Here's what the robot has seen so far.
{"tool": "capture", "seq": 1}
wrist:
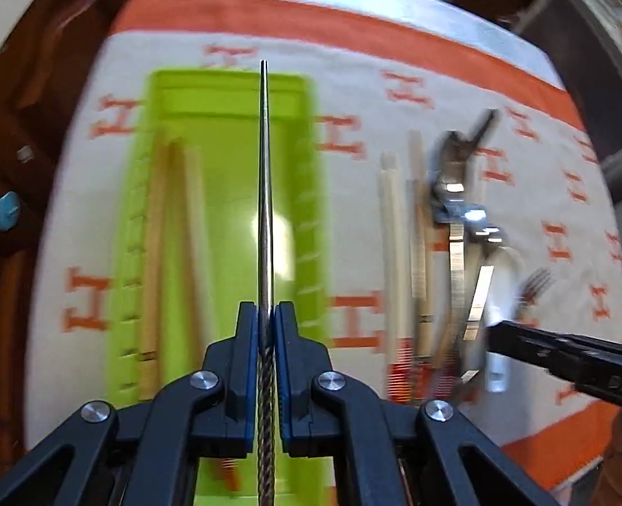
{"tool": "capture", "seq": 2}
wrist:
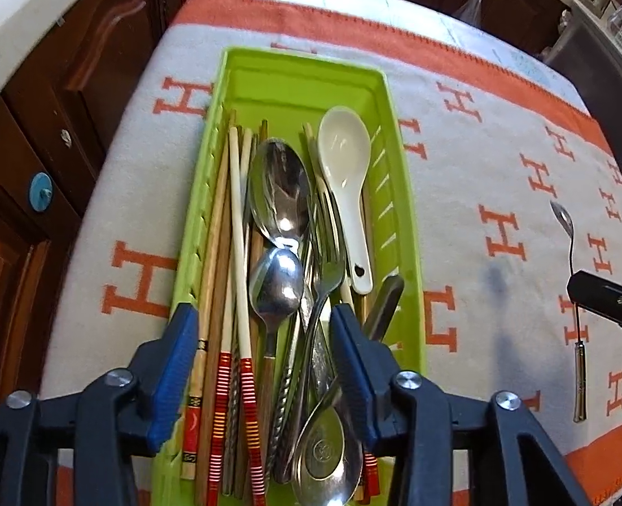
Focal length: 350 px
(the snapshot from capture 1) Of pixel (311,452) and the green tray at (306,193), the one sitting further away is the green tray at (306,193).
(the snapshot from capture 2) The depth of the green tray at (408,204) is 187 mm.
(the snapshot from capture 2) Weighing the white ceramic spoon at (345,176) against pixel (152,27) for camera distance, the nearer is the white ceramic spoon at (345,176).
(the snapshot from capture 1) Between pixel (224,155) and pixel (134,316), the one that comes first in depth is pixel (134,316).
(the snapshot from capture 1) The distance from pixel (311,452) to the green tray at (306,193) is 173 mm.
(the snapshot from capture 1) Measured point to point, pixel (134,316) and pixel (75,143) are 150 mm apart.
